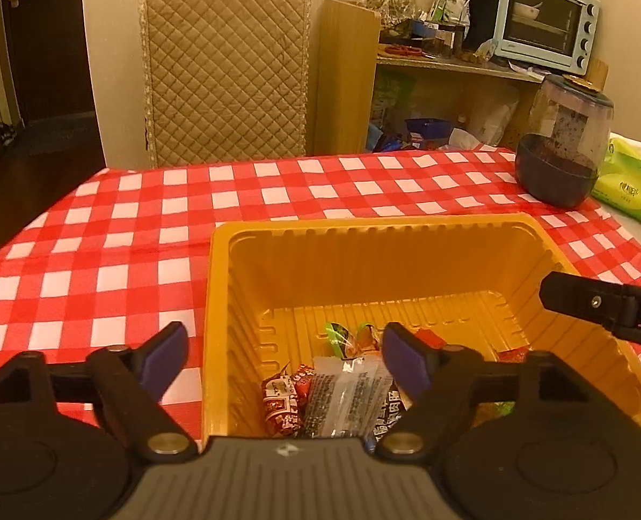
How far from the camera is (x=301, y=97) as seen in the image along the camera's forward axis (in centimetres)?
100.1

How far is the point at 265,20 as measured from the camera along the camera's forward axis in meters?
0.861

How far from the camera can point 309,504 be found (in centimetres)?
4.9

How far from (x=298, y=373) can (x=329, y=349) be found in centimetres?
3.5

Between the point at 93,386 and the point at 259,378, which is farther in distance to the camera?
the point at 259,378

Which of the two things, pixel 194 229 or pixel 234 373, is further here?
pixel 194 229

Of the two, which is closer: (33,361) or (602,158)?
(33,361)

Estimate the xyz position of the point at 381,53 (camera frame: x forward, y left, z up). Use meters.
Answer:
(0.856, -0.155, 0.488)

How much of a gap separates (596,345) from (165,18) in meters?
1.006

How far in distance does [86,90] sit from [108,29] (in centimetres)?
177.2

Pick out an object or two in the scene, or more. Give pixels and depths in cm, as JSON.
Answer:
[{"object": "small red-and-white packet", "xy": [281, 405], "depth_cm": 22.0}, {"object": "red-and-white checked cloth", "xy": [93, 236], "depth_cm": 34.9}, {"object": "green-wrapped sweet", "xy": [336, 335], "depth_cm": 27.0}, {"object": "orange plastic tray", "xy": [410, 262], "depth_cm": 31.3}]

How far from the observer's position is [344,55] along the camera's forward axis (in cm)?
97.9

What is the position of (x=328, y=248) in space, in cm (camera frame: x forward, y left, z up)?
(29.5, -0.6, 0.8)

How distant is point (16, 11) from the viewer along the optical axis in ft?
5.727

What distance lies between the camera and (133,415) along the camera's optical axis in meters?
0.067

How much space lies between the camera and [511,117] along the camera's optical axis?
3.715 ft

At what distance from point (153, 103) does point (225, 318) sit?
0.868 meters

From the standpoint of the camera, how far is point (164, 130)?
0.935 m
